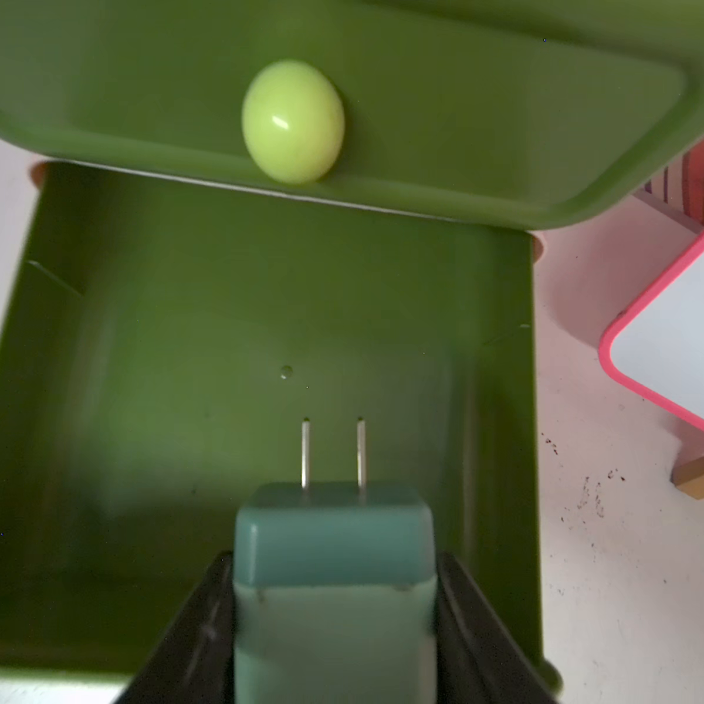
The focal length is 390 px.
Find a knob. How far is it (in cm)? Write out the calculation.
Location: (291, 122)
Edge pixels: (241, 122), (345, 122)
Size in the image = 345 - 241 = 104 px
Actual size ~ 2.4 cm
Depth = focal length * actual size / size in the image = 390 * 2.4 / 104 = 9.0 cm
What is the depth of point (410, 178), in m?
0.119
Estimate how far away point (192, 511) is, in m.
0.171
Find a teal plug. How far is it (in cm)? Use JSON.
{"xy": [333, 537], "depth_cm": 7.3}
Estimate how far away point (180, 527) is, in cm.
17.0
